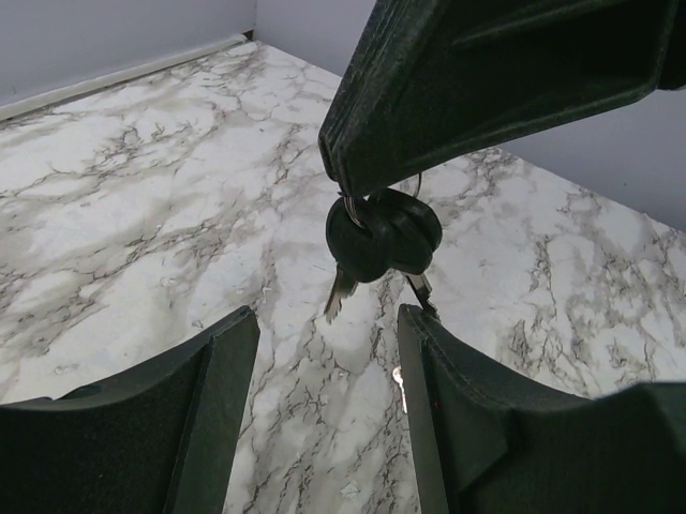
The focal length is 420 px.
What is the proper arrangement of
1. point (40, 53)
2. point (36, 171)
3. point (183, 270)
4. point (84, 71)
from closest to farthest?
point (183, 270) < point (36, 171) < point (40, 53) < point (84, 71)

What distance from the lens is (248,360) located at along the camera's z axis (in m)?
0.137

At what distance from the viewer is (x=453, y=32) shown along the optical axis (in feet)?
0.277

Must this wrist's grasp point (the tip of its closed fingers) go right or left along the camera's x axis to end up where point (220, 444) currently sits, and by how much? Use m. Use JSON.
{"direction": "left", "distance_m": 0.025}

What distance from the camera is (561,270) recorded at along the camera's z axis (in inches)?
16.59

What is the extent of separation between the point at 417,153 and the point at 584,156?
58.3 cm

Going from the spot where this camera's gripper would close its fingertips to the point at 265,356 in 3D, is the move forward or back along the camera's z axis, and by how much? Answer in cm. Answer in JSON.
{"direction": "forward", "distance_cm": 13.5}

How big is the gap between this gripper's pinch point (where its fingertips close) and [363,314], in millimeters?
180

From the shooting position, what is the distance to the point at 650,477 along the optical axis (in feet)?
0.110

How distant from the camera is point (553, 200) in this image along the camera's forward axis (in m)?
0.514

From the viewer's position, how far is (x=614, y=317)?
0.390 m

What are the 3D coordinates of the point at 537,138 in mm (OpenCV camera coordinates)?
(269, -175, 589)

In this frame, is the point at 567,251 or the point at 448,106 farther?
the point at 567,251

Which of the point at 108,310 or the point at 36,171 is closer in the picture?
the point at 108,310

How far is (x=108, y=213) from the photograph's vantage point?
34.1 centimetres

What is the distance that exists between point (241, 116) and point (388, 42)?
0.444 meters

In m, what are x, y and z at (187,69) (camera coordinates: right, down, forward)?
(-0.208, -0.252, 0.541)

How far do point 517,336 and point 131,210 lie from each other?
0.338m

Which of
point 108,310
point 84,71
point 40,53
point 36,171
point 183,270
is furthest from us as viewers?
point 84,71

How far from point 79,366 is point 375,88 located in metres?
0.256

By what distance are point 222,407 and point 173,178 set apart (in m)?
0.329

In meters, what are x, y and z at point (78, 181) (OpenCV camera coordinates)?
(-0.231, -0.070, 0.358)

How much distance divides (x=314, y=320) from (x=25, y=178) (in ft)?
0.895

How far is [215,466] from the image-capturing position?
0.334 feet

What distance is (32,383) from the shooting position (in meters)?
0.239

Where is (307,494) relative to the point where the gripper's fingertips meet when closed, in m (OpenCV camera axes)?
(-0.015, 0.110, 0.082)

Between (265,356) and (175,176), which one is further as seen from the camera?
(175,176)
